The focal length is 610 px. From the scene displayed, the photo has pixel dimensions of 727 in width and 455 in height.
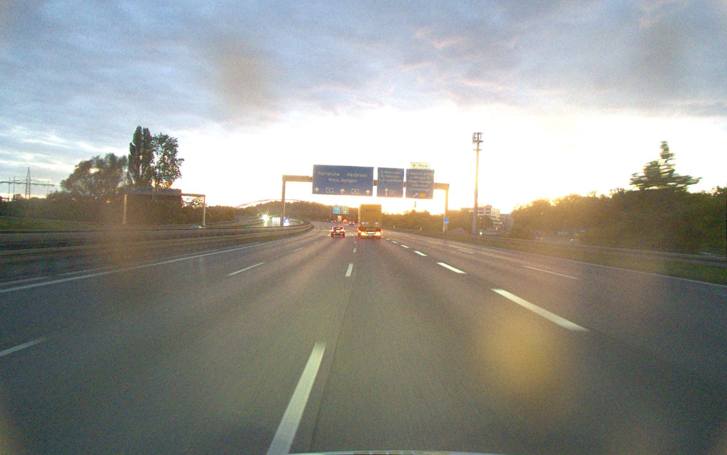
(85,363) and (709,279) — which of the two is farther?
(709,279)

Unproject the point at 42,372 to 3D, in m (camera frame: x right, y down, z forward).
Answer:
(-3.44, 1.48, 6.43)

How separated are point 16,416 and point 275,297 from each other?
8.38 m

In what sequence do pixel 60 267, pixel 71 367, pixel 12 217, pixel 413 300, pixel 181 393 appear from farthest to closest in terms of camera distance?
pixel 12 217, pixel 60 267, pixel 413 300, pixel 71 367, pixel 181 393

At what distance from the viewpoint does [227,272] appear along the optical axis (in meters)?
20.2

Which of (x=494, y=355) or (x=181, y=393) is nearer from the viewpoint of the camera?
(x=181, y=393)

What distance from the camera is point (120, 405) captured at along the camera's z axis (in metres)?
5.19

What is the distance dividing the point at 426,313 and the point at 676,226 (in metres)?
27.2

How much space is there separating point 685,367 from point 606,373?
105 centimetres

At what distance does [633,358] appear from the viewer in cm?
742

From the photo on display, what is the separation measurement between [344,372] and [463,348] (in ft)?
6.69

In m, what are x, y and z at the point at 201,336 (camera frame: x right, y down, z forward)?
(-2.33, 1.48, 8.47)

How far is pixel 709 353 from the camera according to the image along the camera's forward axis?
7706 mm

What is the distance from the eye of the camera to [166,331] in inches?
351

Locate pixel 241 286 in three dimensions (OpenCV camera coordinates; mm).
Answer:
(-3290, 1519, 15704)

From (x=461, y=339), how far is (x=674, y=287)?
34.4ft

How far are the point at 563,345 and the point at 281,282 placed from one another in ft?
32.2

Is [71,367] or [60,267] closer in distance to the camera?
[71,367]

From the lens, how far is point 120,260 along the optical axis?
80.5 feet

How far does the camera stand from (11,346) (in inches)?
299

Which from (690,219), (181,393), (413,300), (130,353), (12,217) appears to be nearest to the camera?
(181,393)

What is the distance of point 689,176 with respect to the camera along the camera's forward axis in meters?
34.6

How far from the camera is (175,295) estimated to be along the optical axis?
13.4 meters
